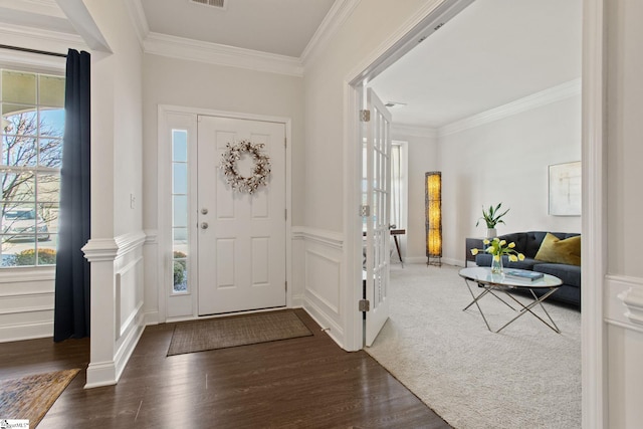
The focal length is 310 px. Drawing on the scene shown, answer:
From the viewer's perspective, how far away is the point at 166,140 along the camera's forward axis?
3139mm

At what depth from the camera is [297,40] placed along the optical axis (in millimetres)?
3168

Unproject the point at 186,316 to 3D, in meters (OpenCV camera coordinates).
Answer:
(-1.41, 1.07, 3.21)

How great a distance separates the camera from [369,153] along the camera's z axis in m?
2.52

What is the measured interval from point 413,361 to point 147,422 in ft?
5.75

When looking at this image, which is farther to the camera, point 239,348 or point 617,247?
point 239,348

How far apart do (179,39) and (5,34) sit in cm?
135

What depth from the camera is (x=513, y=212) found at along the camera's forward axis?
5195 mm

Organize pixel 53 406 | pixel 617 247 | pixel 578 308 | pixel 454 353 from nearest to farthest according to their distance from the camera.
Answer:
pixel 617 247
pixel 53 406
pixel 454 353
pixel 578 308

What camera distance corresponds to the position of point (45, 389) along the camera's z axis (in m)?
1.94

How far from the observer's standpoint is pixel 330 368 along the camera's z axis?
222 centimetres

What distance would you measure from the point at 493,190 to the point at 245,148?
14.7 ft

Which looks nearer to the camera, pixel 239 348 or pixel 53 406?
pixel 53 406

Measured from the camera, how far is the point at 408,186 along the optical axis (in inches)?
257

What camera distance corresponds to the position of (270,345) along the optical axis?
2.61 meters

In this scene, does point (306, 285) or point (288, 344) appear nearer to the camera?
point (288, 344)

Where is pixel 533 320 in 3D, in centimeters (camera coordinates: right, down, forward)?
(216, 108, 313)

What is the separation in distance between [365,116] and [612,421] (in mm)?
2190

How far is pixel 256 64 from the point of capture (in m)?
3.44

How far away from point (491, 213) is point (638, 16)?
480 centimetres

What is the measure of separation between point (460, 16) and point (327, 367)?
3.20m

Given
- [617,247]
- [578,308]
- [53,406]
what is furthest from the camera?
[578,308]

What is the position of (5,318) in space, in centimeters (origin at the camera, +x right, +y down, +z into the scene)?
(-272, 90, 266)
